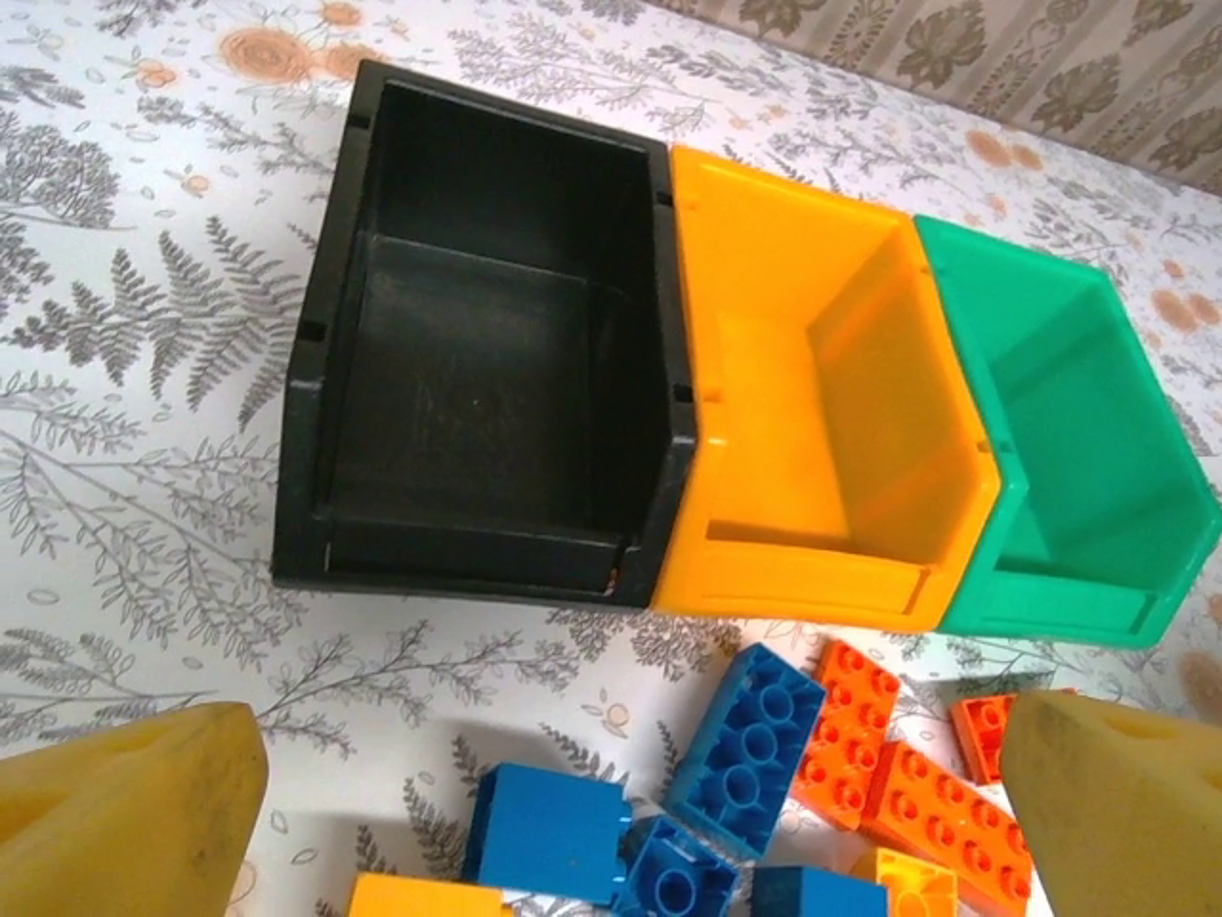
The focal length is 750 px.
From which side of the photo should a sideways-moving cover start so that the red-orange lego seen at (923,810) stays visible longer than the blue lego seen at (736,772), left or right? Left.
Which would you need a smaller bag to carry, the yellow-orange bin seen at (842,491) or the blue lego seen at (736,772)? The blue lego.
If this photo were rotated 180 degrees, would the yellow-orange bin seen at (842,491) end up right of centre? No.
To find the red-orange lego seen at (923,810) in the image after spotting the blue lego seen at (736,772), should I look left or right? Right.
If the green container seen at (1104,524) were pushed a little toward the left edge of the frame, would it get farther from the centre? No.
